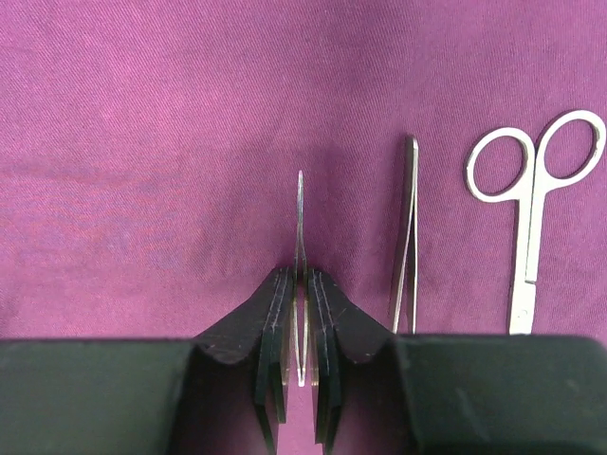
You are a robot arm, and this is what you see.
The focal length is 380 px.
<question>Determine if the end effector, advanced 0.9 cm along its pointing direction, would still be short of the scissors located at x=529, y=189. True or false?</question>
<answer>True.</answer>
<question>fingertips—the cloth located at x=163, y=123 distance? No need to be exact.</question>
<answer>Approx. 7 cm.</answer>
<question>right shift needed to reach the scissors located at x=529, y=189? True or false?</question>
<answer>True.</answer>
